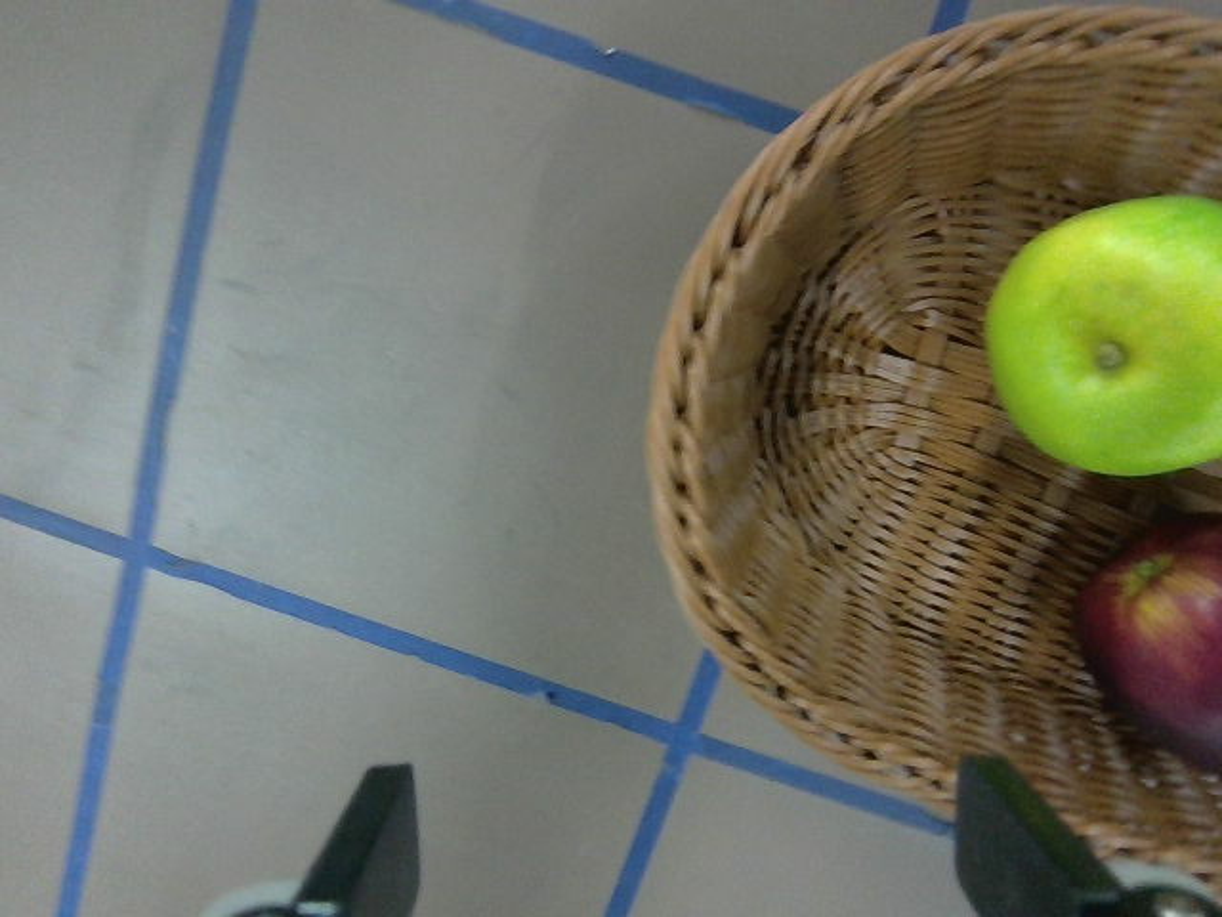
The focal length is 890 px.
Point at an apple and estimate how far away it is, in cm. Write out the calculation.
Location: (1104, 306)
Edges: (1103, 207), (1103, 472)
Apparent size = 472 - 207 = 265 px
Actual size ≈ 7.6 cm
Depth = focal length × actual size / apparent size = 890 × 7.6 / 265 = 25.5 cm
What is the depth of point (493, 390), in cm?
33.9
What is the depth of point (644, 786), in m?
0.372
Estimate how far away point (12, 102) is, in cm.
32.9
